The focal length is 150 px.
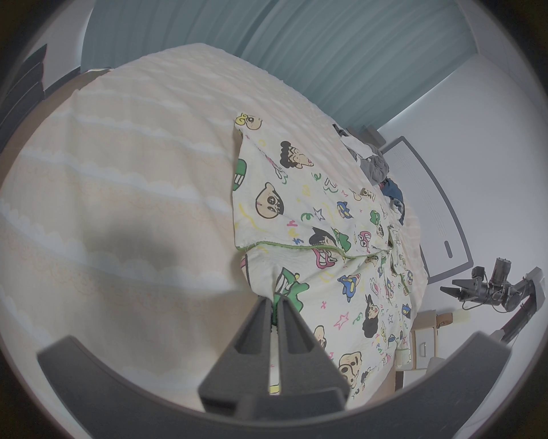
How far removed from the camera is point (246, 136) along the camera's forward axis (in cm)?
16.8

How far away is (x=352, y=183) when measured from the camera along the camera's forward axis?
437 millimetres

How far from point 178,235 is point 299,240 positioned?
11.1 cm

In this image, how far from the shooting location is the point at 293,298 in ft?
0.36

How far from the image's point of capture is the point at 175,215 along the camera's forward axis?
0.376ft

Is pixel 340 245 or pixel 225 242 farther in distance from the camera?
pixel 340 245

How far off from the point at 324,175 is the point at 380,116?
6.574 ft

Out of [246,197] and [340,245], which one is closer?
[246,197]

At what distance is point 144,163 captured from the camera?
11.4 cm

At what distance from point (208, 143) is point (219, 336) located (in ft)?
0.69

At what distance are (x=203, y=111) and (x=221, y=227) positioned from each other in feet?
0.68

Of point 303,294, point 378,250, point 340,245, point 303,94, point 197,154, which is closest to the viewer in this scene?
point 303,294

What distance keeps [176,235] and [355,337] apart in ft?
0.76

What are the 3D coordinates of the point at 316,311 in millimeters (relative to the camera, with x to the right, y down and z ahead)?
(41, 88, 123)

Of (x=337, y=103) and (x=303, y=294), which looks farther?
(x=337, y=103)

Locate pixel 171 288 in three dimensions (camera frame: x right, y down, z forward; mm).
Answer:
(-75, 51, 88)

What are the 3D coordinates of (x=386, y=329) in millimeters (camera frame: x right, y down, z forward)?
(227, 220, 205)

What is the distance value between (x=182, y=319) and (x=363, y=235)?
31.4 cm

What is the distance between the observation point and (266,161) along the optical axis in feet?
0.60

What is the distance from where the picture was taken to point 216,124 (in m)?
0.20

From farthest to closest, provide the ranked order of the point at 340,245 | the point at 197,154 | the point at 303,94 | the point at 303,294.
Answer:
the point at 303,94 > the point at 340,245 > the point at 197,154 > the point at 303,294

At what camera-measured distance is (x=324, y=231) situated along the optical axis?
0.574 feet

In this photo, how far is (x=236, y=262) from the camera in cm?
12.6
